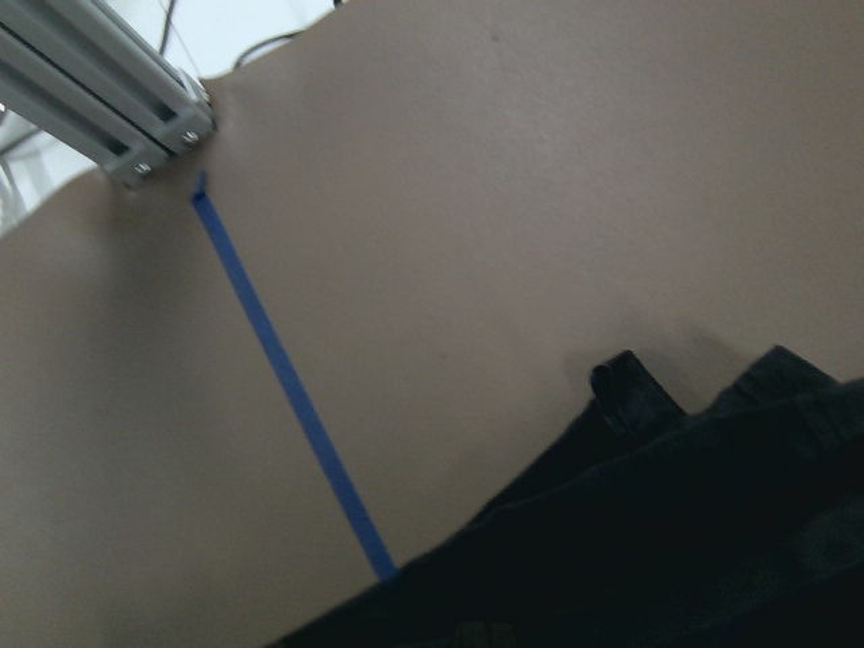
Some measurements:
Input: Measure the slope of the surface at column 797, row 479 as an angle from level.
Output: 9 degrees
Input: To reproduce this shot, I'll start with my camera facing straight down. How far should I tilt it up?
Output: 17 degrees
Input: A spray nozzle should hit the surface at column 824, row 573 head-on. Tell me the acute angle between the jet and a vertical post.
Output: 15 degrees
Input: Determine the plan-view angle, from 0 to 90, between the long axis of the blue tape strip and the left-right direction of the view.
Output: 61 degrees
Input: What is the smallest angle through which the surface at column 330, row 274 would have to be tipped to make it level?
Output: 0 degrees
